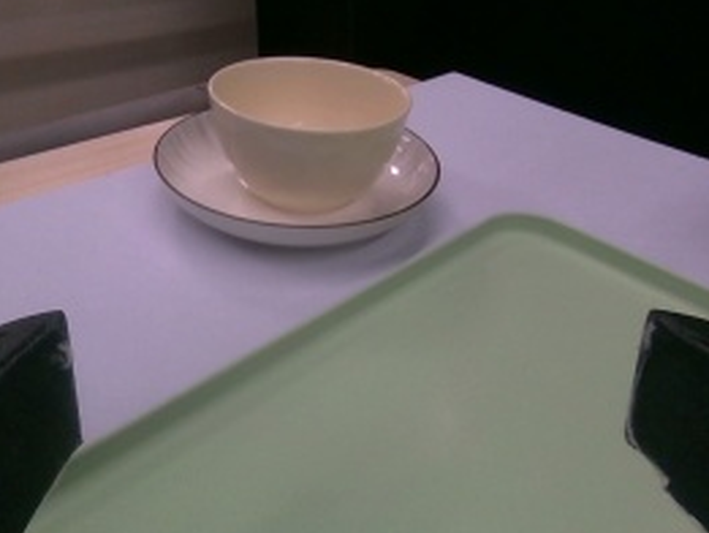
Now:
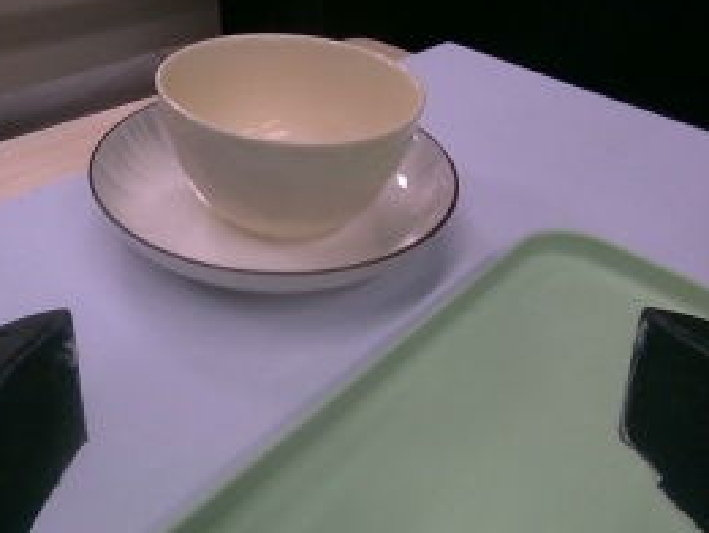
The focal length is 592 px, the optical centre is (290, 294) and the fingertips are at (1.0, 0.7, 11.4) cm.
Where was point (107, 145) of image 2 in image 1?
[166, 140]
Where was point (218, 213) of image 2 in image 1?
[254, 192]
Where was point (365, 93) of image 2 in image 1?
[364, 99]
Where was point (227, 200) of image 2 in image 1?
[260, 178]
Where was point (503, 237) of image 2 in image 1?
[475, 217]
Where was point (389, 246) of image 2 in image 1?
[381, 212]
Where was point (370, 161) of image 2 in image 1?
[367, 148]
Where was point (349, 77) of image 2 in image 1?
[353, 88]
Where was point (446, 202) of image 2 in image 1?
[429, 184]
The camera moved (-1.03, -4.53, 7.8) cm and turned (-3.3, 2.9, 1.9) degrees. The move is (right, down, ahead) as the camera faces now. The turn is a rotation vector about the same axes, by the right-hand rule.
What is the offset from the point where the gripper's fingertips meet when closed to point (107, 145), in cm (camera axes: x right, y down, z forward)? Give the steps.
In image 1: (166, 140)
Lens distortion: small
Without the rotation = (166, 140) rotated by (3.3, -2.9, -1.9) degrees = (126, 106)
Parallax in y = 106 - 145 = -39 px
Pixels from centre = 106 - 294 = -188 px
Depth = (focal length * move down - pixels from centre * move ahead) / parallax = (592 * (-4.53) - (-188) * 7.8) / (-39) = (-2681.76 - (-1466.4)) / (-39) = -1215.36 / (-39) = 31.2 cm
Right of the camera = (x - centre x) * depth / focal length = (107 - 290) * 31.2 / 592 = -9.6 cm
Down from the camera = (y - centre y) * depth / focal length = (145 - 294) * 31.2 / 592 = -7.9 cm
From the fingertips = (right, down, depth) - fingertips = (-9.6, -7.9, 31.2) - (1.0, 0.7, 11.4) = (-10.6, -8.6, 19.8) cm
Would closing now pinch that exact spot? no
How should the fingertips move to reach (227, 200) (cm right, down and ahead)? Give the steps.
In image 1: (260, 178)
Lens distortion: small
Without the rotation = (260, 178) rotated by (3.3, -2.9, -1.9) degrees = (225, 143)
Parallax in y = 143 - 200 = -57 px
Pixels from centre = 143 - 294 = -151 px
Depth = (focal length * move down - pixels from centre * move ahead) / parallax = (592 * (-4.53) - (-151) * 7.8) / (-57) = (-2681.76 - (-1177.8)) / (-57) = -1503.96 / (-57) = 26.4 cm
Right of the camera = (x - centre x) * depth / focal length = (227 - 290) * 26.4 / 592 = -2.8 cm
Down from the camera = (y - centre y) * depth / focal length = (200 - 294) * 26.4 / 592 = -4.2 cm
From the fingertips = (right, down, depth) - fingertips = (-2.8, -4.2, 26.4) - (1.0, 0.7, 11.4) = (-3.8, -4.9, 15.0) cm
Would closing now pinch that exact spot? no
